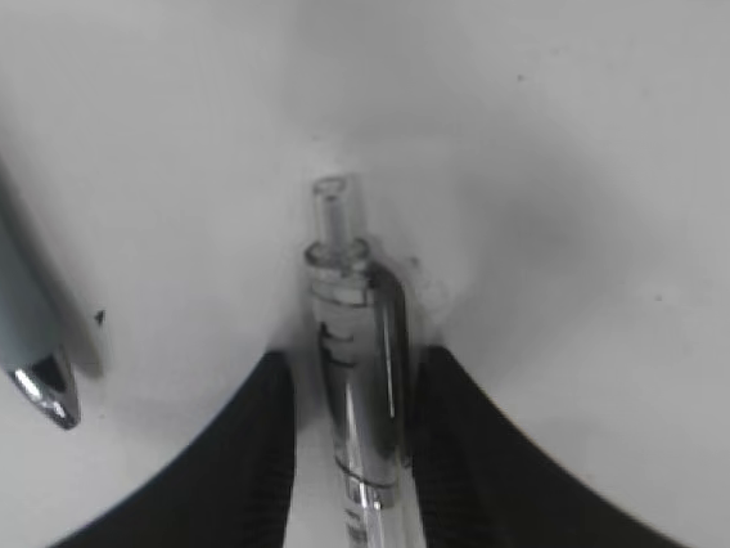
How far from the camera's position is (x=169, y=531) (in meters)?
0.066

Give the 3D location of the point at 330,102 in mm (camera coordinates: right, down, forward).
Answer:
(-5, -26, 95)

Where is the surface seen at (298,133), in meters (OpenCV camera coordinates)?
(-0.010, -0.022, 0.098)

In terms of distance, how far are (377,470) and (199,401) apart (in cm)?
3.6

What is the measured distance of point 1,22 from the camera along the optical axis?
0.292 ft

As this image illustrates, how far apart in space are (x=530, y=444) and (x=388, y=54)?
5.8 centimetres

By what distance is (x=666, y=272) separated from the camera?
11.0 cm

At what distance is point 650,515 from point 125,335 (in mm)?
113

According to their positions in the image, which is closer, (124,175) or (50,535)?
(124,175)

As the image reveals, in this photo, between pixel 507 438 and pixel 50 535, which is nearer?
pixel 507 438

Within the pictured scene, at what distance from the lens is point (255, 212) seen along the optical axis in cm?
10.4

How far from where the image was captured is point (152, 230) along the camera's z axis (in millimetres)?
105

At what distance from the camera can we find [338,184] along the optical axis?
0.102 metres

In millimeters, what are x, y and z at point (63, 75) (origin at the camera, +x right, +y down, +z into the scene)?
(-45, -30, 93)

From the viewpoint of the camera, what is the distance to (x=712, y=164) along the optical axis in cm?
10.2

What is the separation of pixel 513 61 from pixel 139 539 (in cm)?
7.9

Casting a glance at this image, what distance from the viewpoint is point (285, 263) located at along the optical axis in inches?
4.25

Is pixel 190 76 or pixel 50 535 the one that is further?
pixel 50 535

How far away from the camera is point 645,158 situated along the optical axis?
10.1cm

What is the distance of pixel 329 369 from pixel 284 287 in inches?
0.66
